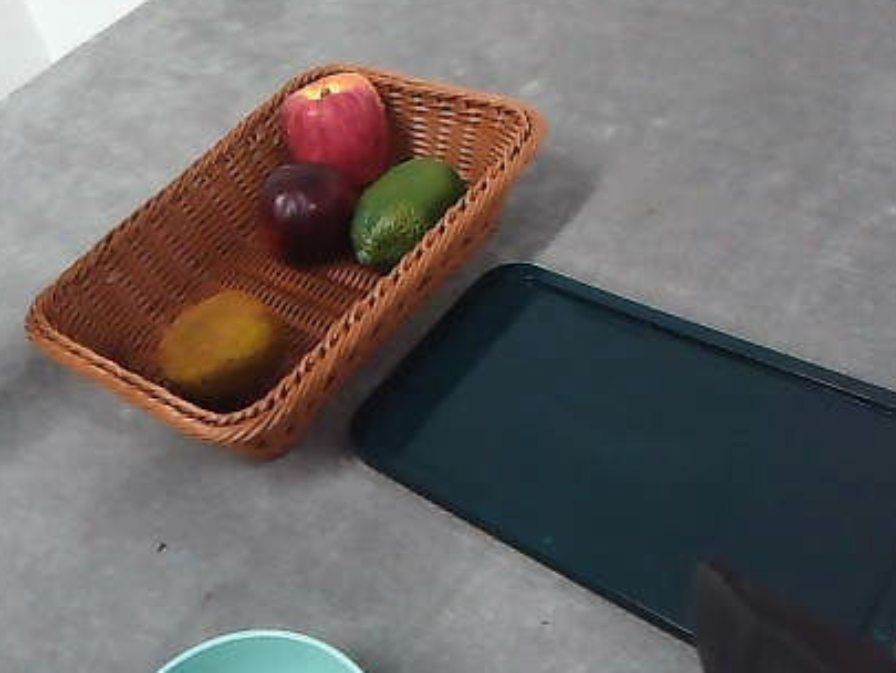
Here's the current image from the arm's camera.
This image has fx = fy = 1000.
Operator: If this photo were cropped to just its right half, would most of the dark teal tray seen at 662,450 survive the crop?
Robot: yes
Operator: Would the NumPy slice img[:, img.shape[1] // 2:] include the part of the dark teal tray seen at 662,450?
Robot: yes
